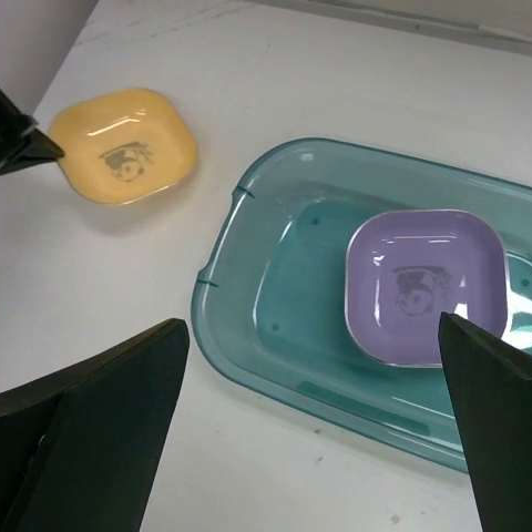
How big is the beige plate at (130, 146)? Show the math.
True size ≈ 14.5 cm
Edge pixels: (62, 167), (184, 124)
Size in pixels = √((184 − 62)² + (167 − 124)²) = 129 px
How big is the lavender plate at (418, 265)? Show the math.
True size ≈ 14.3 cm
Edge pixels: (346, 288), (507, 288)
Size in pixels = 507 − 346 = 161 px
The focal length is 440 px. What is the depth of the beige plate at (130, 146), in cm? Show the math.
Depth = focal length × true size / size in pixels = 440 × 14.5 / 129 = 49.5 cm
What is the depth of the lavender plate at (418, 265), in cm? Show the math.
Depth = focal length × true size / size in pixels = 440 × 14.3 / 161 = 39.1 cm
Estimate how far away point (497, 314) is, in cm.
38.6
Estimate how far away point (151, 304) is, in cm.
50.2
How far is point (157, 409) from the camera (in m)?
0.12
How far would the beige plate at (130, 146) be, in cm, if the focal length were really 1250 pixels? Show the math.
Depth = focal length × true size / size in pixels = 1250 × 14.5 / 129 = 140.5 cm
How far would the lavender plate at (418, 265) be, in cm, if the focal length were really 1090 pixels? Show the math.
Depth = focal length × true size / size in pixels = 1090 × 14.3 / 161 = 96.8 cm
